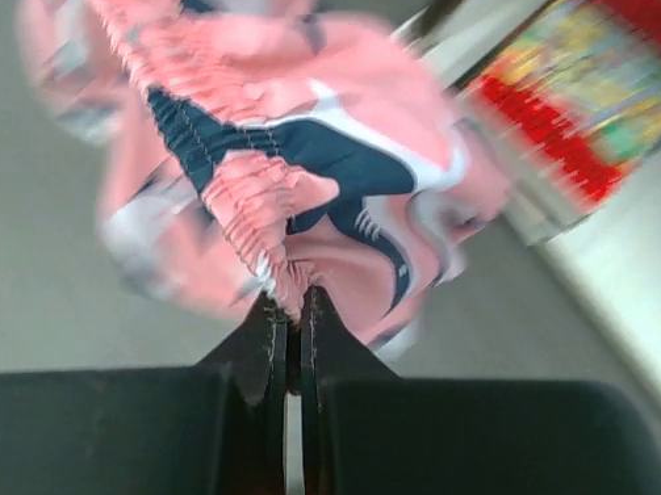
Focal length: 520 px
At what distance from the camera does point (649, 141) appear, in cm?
approximately 39.0cm
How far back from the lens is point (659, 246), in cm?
approximately 48.3cm
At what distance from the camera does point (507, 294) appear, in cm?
approximately 51.9cm
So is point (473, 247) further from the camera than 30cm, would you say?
yes
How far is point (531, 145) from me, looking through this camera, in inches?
approximately 14.9in
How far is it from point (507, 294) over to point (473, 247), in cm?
approximately 5.8cm
